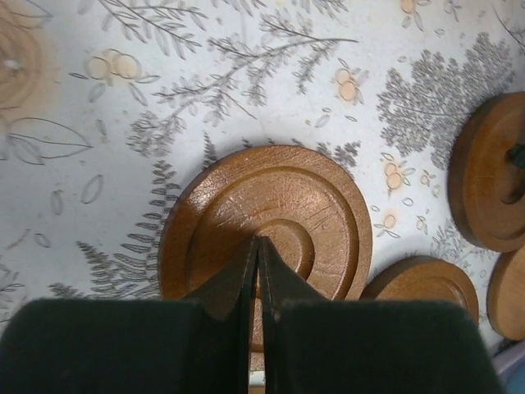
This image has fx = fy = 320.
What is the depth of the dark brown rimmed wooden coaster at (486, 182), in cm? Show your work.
Actual span ~ 9.5 cm
Opposite edges: (486, 103), (486, 247)
Apparent span = 247 - 103 = 144 px
Distance from the camera = focal length * actual span / apparent span = 320 * 9.5 / 144 = 21.1 cm
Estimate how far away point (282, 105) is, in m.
0.15
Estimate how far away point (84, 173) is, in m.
0.12
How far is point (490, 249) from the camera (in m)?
0.22
